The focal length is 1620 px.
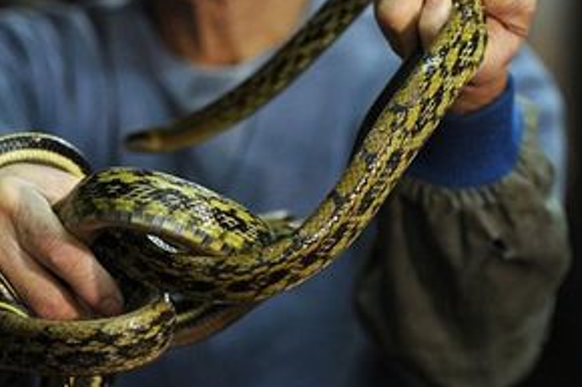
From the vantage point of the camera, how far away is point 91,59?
144cm

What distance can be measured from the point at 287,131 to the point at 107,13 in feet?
0.82

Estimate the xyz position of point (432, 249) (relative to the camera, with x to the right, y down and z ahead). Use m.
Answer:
(0.10, 0.04, 1.18)

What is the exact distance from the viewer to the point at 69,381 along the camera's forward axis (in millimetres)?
955

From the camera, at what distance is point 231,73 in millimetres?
1360

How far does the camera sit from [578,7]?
12.6 feet

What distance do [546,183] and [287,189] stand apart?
0.73 feet

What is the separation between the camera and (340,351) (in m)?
1.36

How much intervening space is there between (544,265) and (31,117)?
1.60 feet

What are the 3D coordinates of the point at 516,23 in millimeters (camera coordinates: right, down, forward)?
(142, -108, 1036)

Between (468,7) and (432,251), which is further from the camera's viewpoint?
(432,251)

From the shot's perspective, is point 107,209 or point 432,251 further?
point 432,251

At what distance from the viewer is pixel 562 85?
439 centimetres

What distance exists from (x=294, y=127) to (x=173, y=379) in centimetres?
23

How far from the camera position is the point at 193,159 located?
131 centimetres

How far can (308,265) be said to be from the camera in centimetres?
94

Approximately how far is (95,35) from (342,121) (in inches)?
10.4

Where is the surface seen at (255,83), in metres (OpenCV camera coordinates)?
(-0.03, -0.08, 1.23)

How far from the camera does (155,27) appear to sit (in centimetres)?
143

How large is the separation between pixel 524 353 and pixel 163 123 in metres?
0.36
